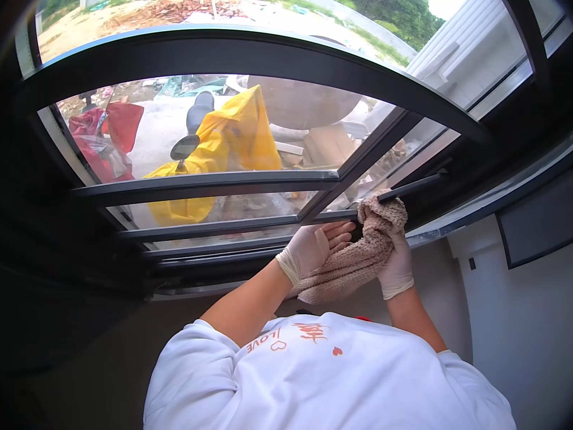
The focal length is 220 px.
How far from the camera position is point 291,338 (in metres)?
0.209

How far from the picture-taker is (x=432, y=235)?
1696 mm

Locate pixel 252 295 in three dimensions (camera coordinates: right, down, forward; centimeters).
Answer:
(-5.4, 12.3, 32.2)

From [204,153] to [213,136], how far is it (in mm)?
120

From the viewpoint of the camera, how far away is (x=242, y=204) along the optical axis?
4.189 ft

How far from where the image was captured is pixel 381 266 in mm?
333

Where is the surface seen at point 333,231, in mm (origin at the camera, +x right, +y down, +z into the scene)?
(92, 32, 425)

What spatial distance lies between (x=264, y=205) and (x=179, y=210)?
552mm

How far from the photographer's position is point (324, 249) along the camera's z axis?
412 mm

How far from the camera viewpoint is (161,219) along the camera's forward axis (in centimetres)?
74.3

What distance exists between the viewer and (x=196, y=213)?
834mm

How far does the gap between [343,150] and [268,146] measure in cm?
89.4

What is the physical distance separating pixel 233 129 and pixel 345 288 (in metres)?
0.880

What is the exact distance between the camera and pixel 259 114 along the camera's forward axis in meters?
0.988

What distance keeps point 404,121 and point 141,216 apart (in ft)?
6.958

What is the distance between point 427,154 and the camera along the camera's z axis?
0.287 m

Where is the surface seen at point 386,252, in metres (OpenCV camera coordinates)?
(0.162, 0.061, 0.328)
